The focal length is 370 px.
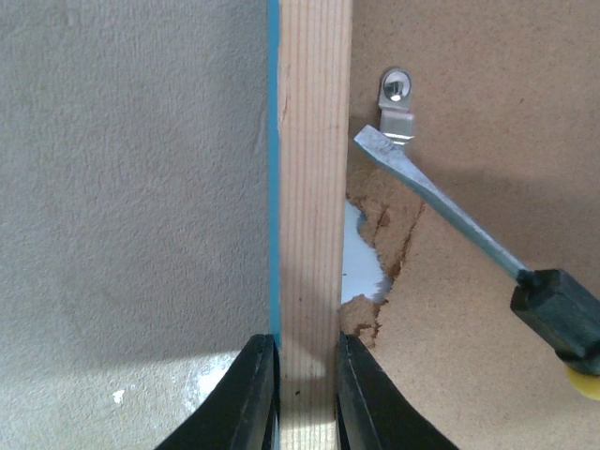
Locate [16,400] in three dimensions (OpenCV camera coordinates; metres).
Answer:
(-0.073, 0.045, 0.093)

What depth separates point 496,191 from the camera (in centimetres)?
10.3

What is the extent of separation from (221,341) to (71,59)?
7.7 centimetres

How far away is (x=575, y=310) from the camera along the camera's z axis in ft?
0.23

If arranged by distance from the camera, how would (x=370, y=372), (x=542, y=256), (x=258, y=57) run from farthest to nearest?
1. (x=542, y=256)
2. (x=258, y=57)
3. (x=370, y=372)

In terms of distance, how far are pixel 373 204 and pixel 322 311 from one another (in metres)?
0.04

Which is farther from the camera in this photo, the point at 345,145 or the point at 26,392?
the point at 26,392

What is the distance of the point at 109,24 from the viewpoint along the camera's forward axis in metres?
0.08

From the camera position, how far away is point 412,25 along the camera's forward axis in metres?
0.09

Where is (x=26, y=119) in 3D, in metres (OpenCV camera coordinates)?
(-0.060, -0.023, 0.080)

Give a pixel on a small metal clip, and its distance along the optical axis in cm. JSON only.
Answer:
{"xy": [397, 98], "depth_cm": 9.2}

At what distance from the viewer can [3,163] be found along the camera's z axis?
0.265 feet

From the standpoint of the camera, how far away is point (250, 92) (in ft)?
0.29

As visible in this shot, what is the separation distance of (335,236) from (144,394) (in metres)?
0.07

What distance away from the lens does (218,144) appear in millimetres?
89

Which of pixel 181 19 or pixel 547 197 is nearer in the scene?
pixel 181 19

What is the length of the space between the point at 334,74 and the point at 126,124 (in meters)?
0.05

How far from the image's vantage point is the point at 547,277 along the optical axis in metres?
0.07
